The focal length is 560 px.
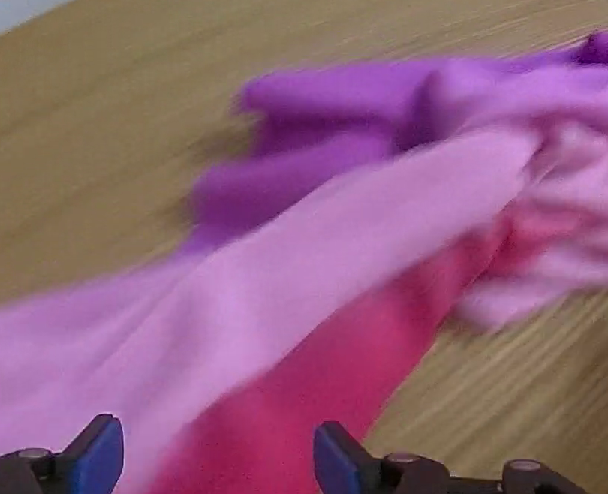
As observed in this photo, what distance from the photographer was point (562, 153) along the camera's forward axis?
0.856ft

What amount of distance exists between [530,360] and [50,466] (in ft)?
0.699

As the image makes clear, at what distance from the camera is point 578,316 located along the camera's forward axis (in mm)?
254

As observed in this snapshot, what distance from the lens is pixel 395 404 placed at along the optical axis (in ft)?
0.759

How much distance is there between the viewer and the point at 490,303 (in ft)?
0.842

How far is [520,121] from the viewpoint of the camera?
264 mm

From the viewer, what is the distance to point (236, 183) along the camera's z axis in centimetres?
29.9

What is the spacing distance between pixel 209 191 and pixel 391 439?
0.538 feet

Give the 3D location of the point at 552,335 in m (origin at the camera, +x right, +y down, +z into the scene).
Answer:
(0.121, 0.040, 0.248)

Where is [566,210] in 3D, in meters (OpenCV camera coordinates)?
(0.132, -0.020, 0.258)

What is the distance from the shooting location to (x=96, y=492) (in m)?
0.101

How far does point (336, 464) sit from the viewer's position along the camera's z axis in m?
0.112

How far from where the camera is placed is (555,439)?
0.709 ft

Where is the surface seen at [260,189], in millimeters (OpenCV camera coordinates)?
(-22, -30, 293)
